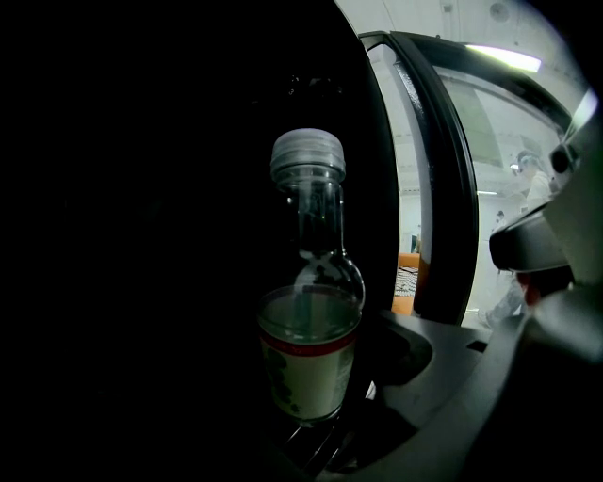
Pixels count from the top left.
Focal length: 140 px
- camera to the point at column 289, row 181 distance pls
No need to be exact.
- approx. 9cm
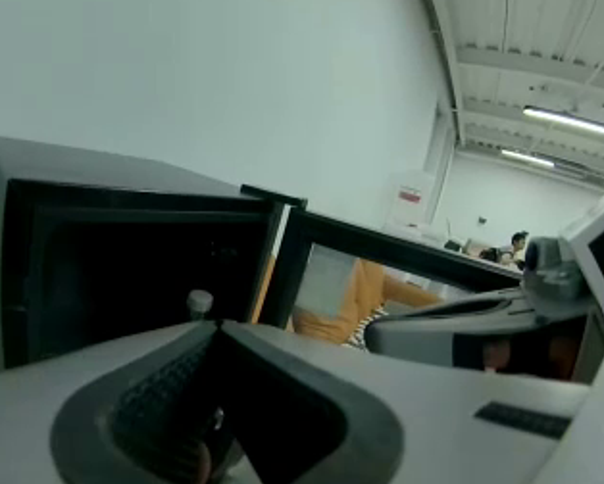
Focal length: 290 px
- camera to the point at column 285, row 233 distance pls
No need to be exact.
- approx. 43cm
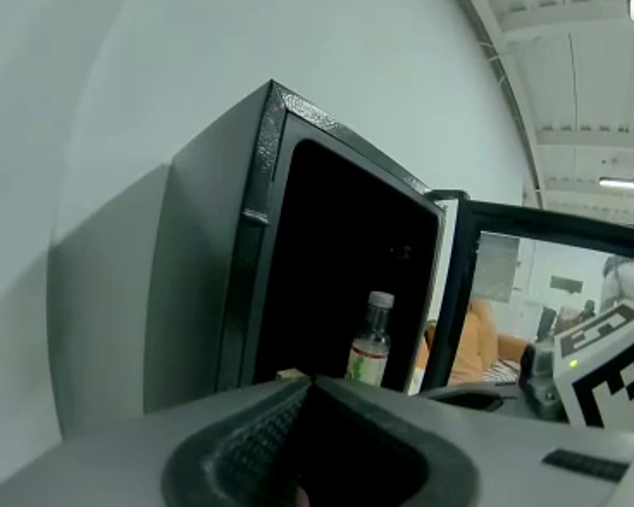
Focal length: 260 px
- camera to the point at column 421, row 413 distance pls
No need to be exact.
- approx. 8cm
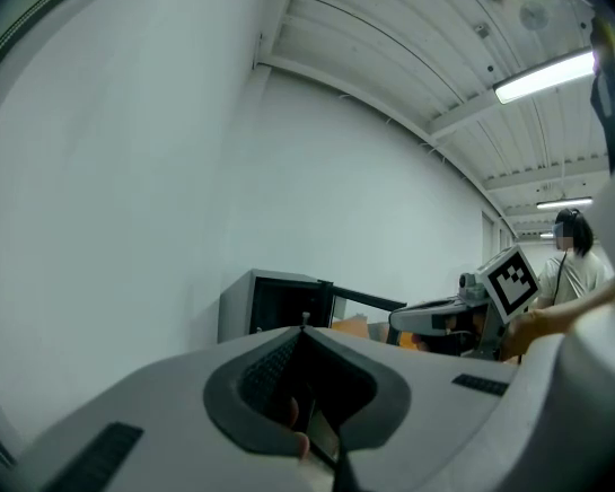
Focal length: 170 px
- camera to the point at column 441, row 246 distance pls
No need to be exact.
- approx. 183cm
